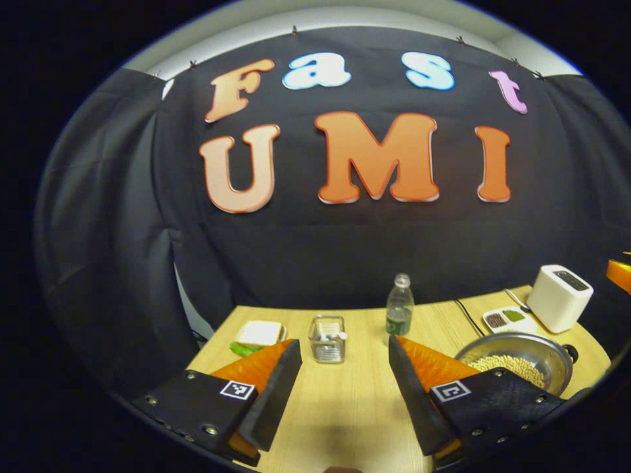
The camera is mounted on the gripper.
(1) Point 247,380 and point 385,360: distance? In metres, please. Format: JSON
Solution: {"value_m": 0.41}
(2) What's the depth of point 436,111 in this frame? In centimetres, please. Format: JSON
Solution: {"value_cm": 44}
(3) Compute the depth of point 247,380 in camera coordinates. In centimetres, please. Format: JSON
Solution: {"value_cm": 8}
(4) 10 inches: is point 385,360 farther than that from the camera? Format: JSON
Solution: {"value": true}
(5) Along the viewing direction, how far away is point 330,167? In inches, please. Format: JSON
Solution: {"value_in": 22}
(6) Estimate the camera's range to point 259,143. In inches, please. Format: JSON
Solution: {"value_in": 23}
